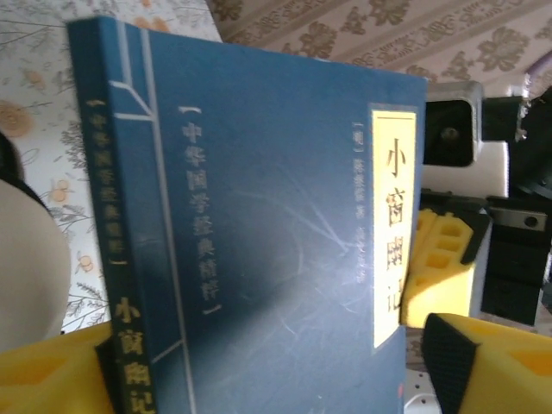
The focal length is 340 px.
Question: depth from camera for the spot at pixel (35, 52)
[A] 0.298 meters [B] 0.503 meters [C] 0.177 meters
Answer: [A]

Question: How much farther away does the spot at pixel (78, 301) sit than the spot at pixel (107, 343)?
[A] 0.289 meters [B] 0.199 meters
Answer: [B]

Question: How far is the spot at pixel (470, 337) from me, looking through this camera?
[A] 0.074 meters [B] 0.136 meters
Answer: [A]

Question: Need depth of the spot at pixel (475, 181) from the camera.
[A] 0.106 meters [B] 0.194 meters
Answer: [B]

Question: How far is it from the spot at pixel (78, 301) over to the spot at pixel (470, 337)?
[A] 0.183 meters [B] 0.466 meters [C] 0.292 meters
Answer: [C]

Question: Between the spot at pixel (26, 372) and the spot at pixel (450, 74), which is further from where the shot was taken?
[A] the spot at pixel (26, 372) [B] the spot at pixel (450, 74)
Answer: [B]

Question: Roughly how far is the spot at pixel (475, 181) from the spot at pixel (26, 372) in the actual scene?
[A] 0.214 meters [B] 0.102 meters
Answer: [A]

